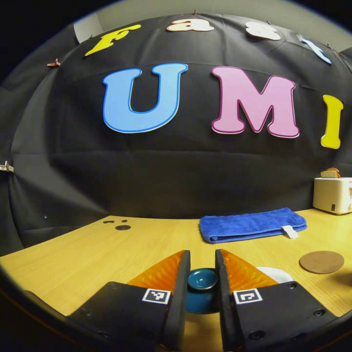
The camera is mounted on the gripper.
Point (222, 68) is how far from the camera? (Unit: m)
roughly 0.431 meters

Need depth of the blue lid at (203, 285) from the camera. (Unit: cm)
roughly 8.9 centimeters

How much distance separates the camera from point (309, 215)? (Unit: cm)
roughly 42.4 centimeters

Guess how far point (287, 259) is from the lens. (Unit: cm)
roughly 20.0 centimeters

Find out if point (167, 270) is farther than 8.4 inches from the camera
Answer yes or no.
no

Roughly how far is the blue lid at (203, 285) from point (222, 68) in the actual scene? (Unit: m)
roughly 0.658 meters

